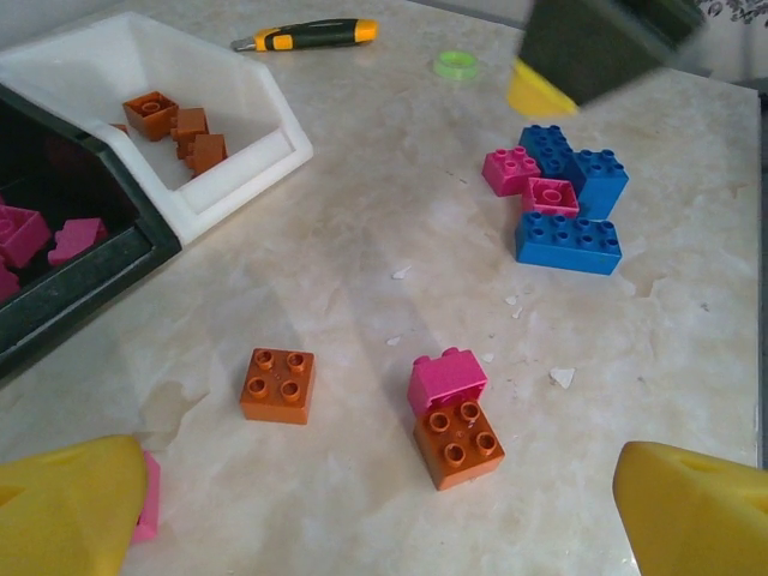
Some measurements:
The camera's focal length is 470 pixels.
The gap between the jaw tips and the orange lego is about 14.7 cm.
